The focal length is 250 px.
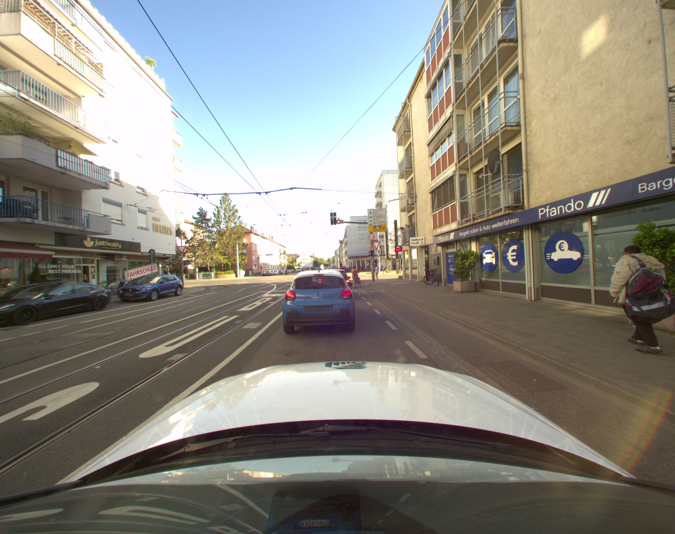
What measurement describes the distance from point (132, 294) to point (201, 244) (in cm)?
5163

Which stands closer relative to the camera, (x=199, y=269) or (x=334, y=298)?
(x=334, y=298)

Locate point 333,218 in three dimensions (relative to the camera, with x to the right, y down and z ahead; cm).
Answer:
(-79, -424, 2318)

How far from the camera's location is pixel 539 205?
724cm

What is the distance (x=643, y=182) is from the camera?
15.9 ft

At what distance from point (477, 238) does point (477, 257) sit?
2.81 ft

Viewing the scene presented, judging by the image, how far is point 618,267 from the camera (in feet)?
12.7

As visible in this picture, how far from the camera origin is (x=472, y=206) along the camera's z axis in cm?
1146

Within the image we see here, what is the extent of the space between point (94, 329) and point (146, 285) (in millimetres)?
8946

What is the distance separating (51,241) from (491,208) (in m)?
21.5

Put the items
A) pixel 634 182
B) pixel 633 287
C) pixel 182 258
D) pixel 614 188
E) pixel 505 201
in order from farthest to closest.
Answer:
pixel 182 258 > pixel 505 201 > pixel 614 188 > pixel 634 182 > pixel 633 287

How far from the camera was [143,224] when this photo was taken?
20.3m

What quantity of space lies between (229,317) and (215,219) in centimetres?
5861

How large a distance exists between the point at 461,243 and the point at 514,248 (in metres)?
3.85

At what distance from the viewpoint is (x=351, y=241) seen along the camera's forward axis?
7420cm

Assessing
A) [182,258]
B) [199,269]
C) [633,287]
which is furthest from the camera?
[199,269]

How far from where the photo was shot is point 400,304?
32.2 feet

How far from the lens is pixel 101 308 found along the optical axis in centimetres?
1201

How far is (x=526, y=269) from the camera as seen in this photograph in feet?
27.5

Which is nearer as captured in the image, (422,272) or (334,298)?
(334,298)

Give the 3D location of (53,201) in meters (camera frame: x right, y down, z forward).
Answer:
(-16.86, -3.71, 14.75)

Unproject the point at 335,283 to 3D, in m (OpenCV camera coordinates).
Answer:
(-0.16, 0.41, 5.74)
